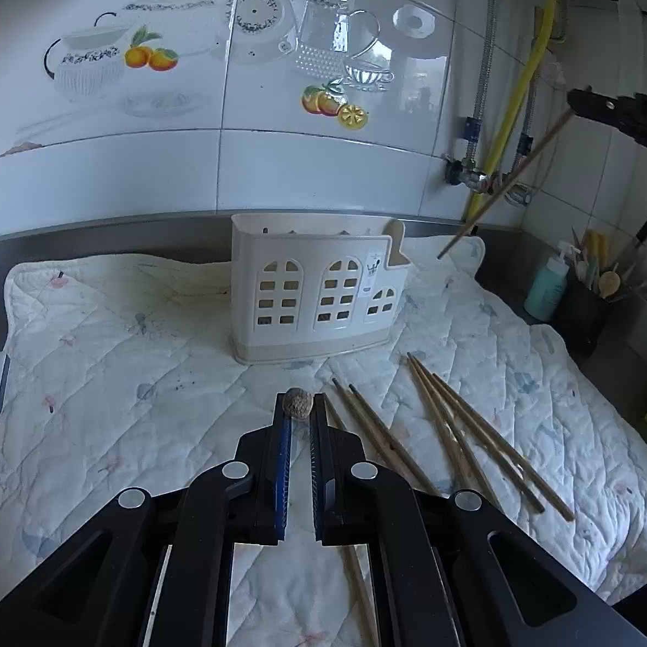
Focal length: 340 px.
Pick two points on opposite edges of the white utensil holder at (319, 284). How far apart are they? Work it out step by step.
Physical size ≈ 15.5 cm
Opposite edges: (321, 214), (321, 356)
Apparent size = 356 - 214 = 142 px
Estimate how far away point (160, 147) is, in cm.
34.5
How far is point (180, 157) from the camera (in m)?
0.362
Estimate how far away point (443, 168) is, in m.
0.496
